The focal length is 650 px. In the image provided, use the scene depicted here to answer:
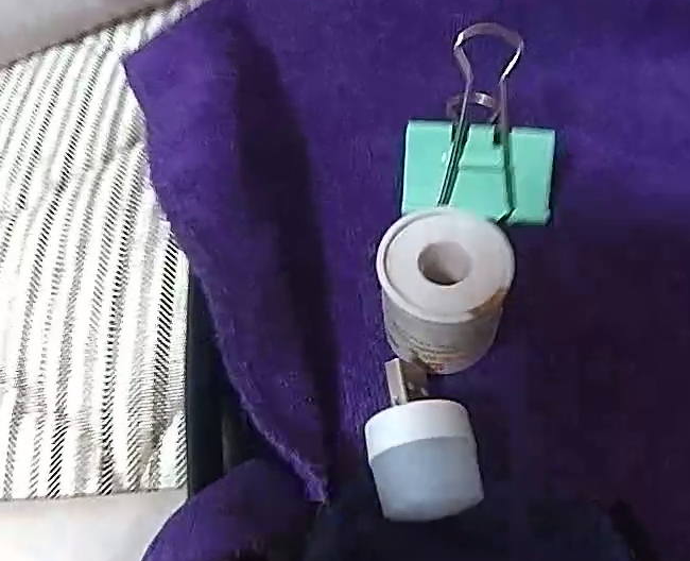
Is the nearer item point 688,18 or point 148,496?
point 148,496

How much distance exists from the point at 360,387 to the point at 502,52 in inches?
4.99

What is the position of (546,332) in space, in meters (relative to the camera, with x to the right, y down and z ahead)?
(0.052, 0.013, 0.163)

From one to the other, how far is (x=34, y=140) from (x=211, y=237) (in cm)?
12.8

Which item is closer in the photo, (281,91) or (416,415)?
(416,415)

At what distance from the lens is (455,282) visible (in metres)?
0.15

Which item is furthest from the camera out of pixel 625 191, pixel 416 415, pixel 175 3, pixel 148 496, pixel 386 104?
pixel 175 3

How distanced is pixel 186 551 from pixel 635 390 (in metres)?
0.12

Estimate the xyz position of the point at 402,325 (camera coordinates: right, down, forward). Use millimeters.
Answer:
(13, 10, 145)

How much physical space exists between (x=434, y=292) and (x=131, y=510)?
9.3 centimetres

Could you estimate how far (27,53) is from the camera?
0.25m

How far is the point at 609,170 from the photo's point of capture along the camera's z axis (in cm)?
19.1

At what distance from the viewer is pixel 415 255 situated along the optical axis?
0.14 meters

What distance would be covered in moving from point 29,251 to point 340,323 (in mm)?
112

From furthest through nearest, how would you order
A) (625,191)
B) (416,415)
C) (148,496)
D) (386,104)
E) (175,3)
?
(175,3), (386,104), (625,191), (148,496), (416,415)

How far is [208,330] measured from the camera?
14.1 cm

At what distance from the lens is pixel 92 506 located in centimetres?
15.3

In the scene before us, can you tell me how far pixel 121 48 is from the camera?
251 mm

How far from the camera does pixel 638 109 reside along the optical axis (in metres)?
0.20

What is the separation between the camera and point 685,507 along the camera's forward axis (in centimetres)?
13.5

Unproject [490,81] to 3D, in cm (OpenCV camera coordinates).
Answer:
(4.7, -6.8, 21.1)

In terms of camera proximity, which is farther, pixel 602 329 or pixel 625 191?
pixel 625 191

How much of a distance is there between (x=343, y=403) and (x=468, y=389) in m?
0.03
